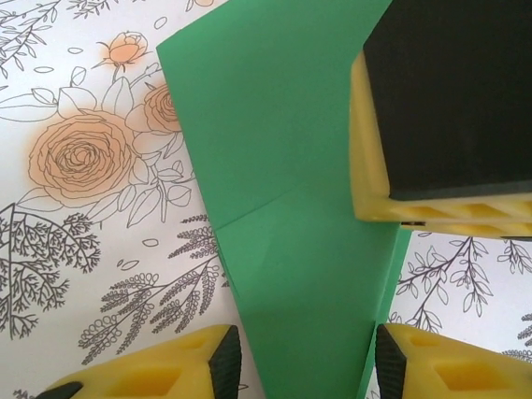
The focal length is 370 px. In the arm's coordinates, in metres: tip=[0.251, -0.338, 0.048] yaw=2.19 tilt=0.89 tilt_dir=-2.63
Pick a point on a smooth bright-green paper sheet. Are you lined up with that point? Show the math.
Smooth bright-green paper sheet: at (257, 72)
Going straight down, the gripper lands at: (299, 345)
Gap right in the picture: about -0.016 m
Gap up in the picture: about 0.094 m
Picture right, in the arm's axes = (cos(yaw), sin(yaw)) = (cos(2.19), sin(2.19)) = (-0.580, 0.814)
Picture up, in the arm's axes = (-sin(yaw), cos(yaw)) = (-0.814, -0.580)
Move = gap right * picture right + gap up * picture up = -0.016 * (-0.580, 0.814) + 0.094 * (-0.814, -0.580) = (-0.067, -0.068) m
Target = tip + move = (0.251, -0.338) + (-0.067, -0.068) = (0.184, -0.406) m
Distance to move = sqrt((-0.067)^2 + (-0.068)^2) = 0.095 m
Lined up (within 0.02 m)? 0.095 >= 0.02, so no
